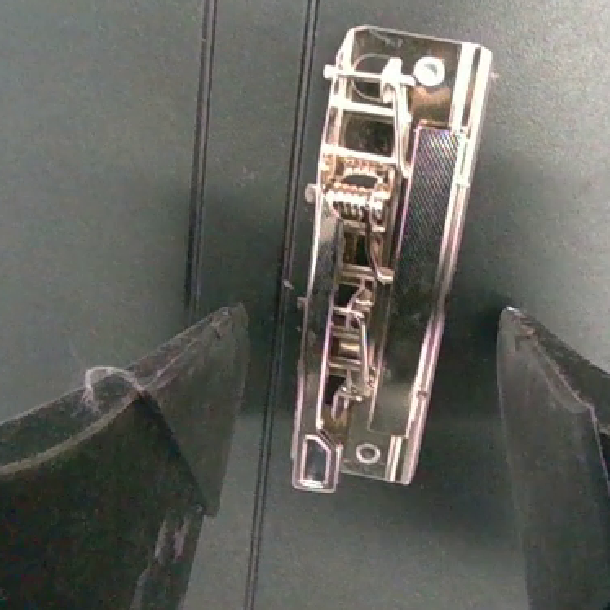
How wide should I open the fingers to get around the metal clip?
about 29 millimetres
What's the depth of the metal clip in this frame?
about 135 millimetres
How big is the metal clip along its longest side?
about 97 millimetres
